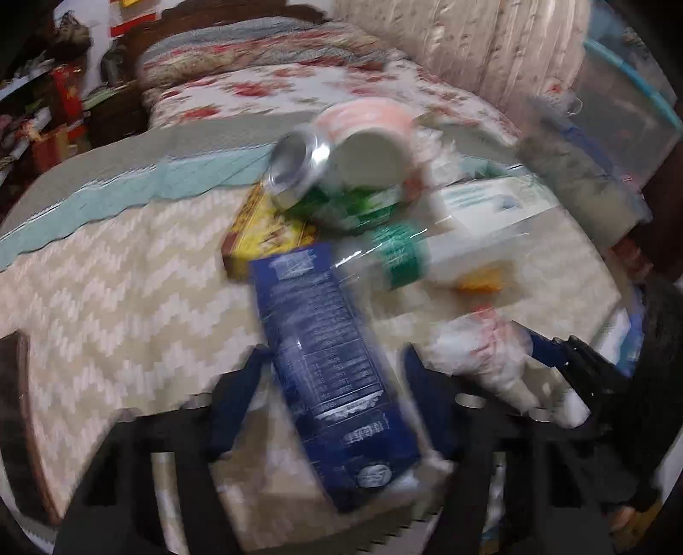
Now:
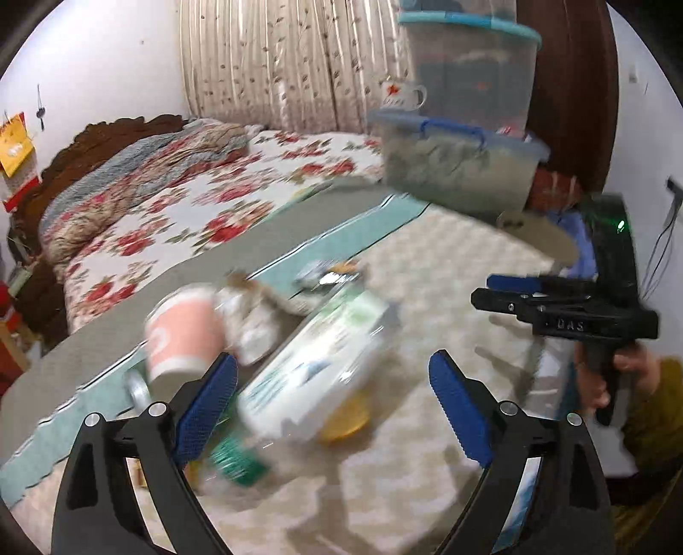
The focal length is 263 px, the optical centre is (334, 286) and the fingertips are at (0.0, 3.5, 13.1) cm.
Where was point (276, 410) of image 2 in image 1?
[472, 215]
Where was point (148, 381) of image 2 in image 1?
[336, 143]
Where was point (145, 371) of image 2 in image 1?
[332, 135]
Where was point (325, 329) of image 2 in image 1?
[518, 186]
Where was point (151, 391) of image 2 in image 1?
[333, 153]
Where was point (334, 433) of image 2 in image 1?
[472, 281]
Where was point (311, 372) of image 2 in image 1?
[506, 205]
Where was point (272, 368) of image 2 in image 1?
[469, 187]
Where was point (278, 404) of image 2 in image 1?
[475, 211]
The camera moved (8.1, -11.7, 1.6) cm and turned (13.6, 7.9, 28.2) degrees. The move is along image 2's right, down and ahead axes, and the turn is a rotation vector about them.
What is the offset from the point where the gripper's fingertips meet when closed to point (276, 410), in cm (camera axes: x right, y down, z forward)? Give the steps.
In image 1: (472, 215)
Lens distortion: too large to triangulate
Depth ≈ 14.9 cm
Right of the camera ≈ -3.6 cm
Down from the camera ≈ 7.8 cm
Offset = (right, down, depth) - fingertips = (-3.6, 7.8, 14.9) - (0.0, 3.5, 13.1) = (-3.6, 4.3, 1.8) cm
Between the fingers? no
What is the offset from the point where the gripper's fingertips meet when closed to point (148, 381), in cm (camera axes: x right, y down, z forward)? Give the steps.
In image 1: (336, 143)
Lens distortion: too large to triangulate
Depth ≈ 14.7 cm
Right of the camera ≈ -13.6 cm
Down from the camera ≈ 7.0 cm
Offset = (right, down, depth) - fingertips = (-13.6, 7.0, 14.7) - (0.0, 3.5, 13.1) = (-13.6, 3.5, 1.6) cm
Between the fingers? no
